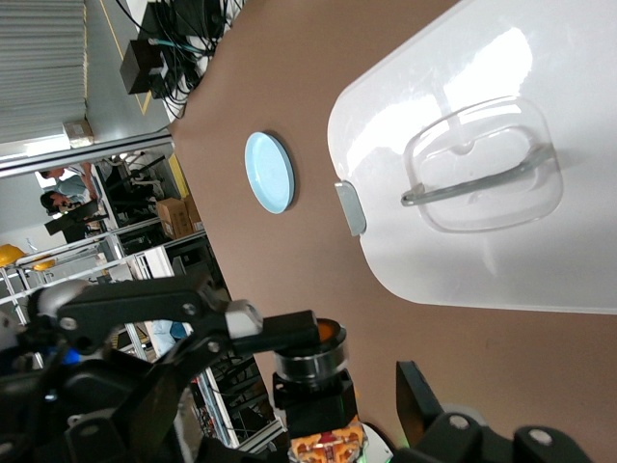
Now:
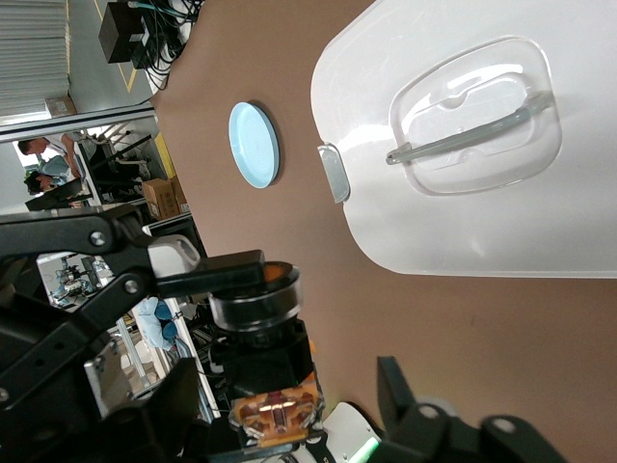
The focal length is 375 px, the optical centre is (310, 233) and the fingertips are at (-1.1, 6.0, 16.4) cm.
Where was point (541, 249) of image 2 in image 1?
[548, 285]
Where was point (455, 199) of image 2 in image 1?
[466, 236]
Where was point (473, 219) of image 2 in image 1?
[484, 255]
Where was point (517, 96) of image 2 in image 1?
[521, 148]
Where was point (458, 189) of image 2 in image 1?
[469, 227]
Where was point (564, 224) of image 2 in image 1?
[569, 263]
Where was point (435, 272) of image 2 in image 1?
[449, 303]
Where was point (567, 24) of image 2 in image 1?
[563, 88]
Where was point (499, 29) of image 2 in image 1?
[502, 88]
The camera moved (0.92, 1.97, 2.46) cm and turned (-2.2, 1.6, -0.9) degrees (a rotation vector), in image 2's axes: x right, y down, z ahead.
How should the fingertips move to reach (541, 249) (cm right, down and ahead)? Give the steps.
In image 1: (548, 285)
Lens distortion: small
Without the rotation = (548, 285) rotated by (2.2, -1.6, 0.9) degrees = (532, 273)
Parallax in y = 273 - 249 = 24 px
Pixels from centre = 273 - 233 = 40 px
Depth = (focal length * move down - pixels from centre * move ahead) / parallax = (375 * 1.97 - 40 * 2.46) / 24 = (738.75 - 98.4) / 24 = 640.35 / 24 = 26.7 cm
Right of the camera ~ 16.6 cm
Down from the camera ~ 1.2 cm
From the fingertips = (right, down, depth) - fingertips = (16.6, 1.2, 26.7) - (-1.1, 6.0, 16.4) = (17.7, -4.8, 10.3) cm
Between the fingers? no
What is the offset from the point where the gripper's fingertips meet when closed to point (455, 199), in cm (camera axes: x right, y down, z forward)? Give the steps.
In image 1: (466, 236)
Lens distortion: small
Without the rotation = (466, 236) rotated by (2.2, -1.6, 0.9) degrees = (454, 224)
Parallax in y = 224 - 199 = 25 px
Pixels from centre = 224 - 233 = -9 px
Depth = (focal length * move down - pixels from centre * move ahead) / parallax = (375 * 1.97 - (-9) * 2.46) / 25 = (738.75 - (-22.14)) / 25 = 760.89 / 25 = 30.4 cm
Right of the camera = (x - centre x) * depth / focal length = (455 - 310) * 30.4 / 375 = 11.8 cm
Down from the camera = (y - centre y) * depth / focal length = (199 - 233) * 30.4 / 375 = -2.8 cm
From the fingertips = (right, down, depth) - fingertips = (11.8, -2.8, 30.4) - (-1.1, 6.0, 16.4) = (12.9, -8.8, 14.0) cm
Between the fingers? no
